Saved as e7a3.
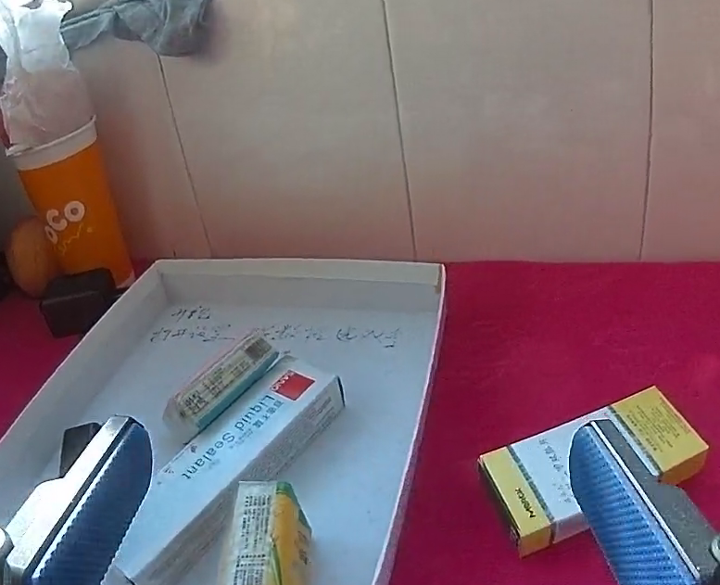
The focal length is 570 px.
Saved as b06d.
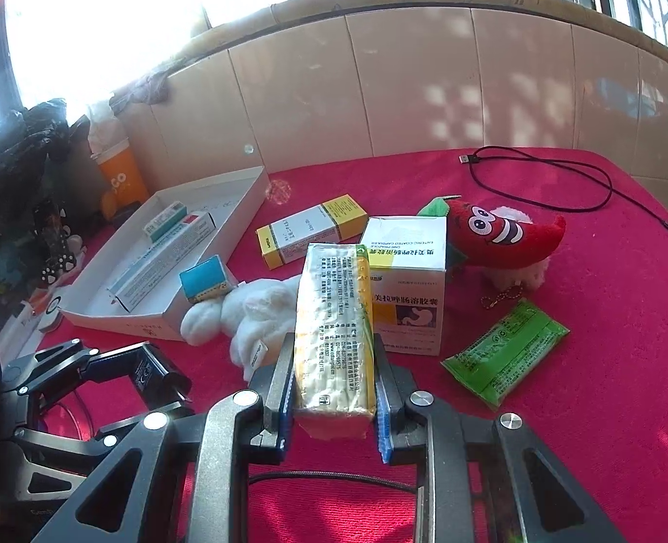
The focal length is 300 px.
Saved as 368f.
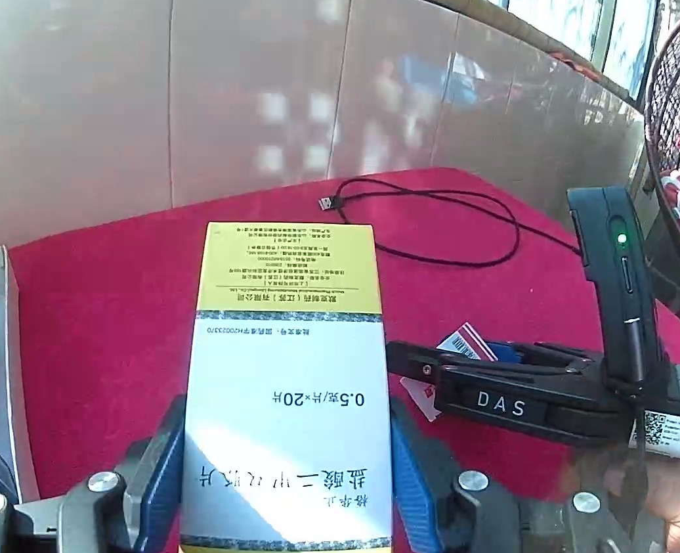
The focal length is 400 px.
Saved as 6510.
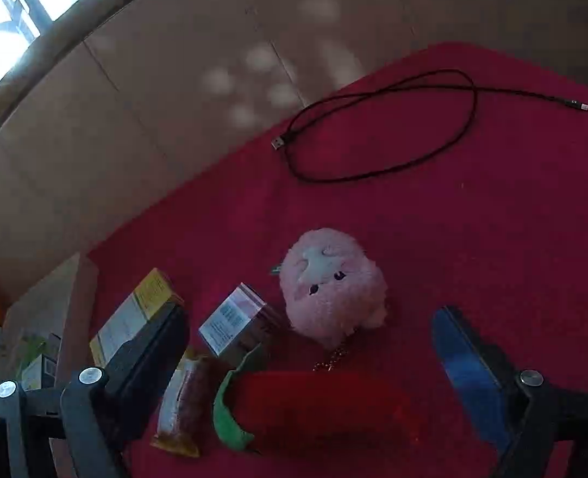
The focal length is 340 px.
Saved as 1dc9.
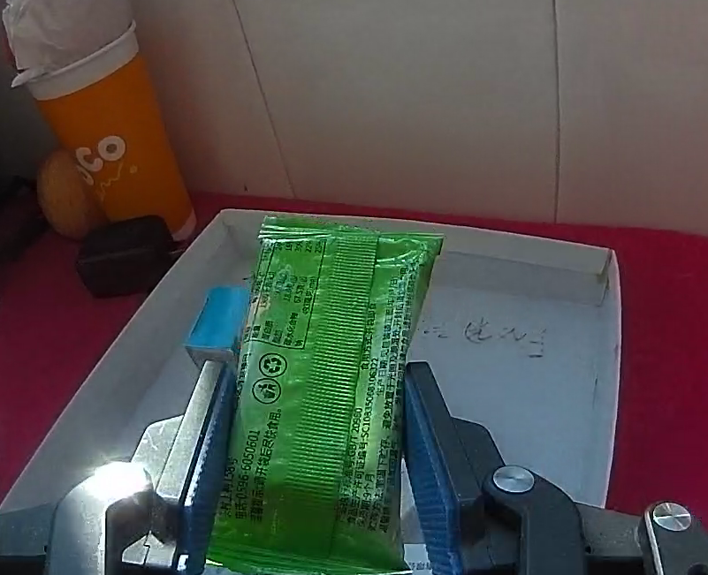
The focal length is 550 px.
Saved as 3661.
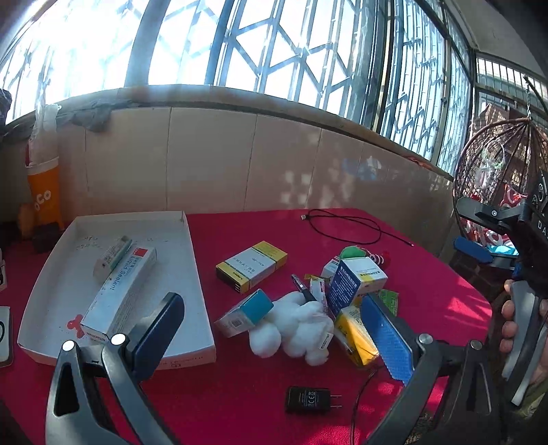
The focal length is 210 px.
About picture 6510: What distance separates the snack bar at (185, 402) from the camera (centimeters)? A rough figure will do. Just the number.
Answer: 20
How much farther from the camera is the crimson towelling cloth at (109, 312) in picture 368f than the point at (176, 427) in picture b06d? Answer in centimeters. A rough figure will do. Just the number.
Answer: 18
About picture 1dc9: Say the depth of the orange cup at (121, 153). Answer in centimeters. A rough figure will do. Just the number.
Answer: 33
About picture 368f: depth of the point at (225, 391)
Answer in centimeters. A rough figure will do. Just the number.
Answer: 10
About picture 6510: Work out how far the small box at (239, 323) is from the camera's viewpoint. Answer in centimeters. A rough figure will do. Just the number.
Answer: 21
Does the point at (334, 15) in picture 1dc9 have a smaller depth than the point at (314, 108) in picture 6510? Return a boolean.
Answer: true
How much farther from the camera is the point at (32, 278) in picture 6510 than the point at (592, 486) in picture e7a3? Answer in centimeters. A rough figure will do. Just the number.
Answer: 38
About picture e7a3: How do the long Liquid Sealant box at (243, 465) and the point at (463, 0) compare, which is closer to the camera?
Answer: long Liquid Sealant box at (243, 465)
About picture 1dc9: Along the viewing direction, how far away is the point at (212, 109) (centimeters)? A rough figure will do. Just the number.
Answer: 38
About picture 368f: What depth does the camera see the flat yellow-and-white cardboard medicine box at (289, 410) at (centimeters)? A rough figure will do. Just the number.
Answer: 10
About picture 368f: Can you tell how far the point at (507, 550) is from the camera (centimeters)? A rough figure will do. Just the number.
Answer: 6
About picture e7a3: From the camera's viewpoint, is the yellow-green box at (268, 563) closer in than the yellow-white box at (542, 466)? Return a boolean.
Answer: true
